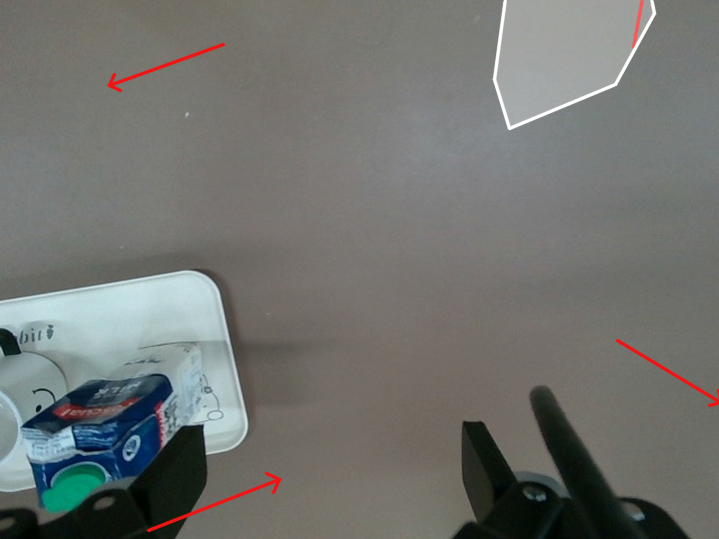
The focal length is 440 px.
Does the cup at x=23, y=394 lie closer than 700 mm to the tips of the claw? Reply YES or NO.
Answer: YES
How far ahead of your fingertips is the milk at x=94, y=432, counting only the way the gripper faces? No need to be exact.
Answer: Roughly 130 mm.
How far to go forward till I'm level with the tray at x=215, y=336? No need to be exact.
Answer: It's 327 mm.
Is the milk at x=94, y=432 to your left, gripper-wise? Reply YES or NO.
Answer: YES
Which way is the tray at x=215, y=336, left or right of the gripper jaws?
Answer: Left for the tray at x=215, y=336.
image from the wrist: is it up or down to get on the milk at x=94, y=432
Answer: I'd say down.
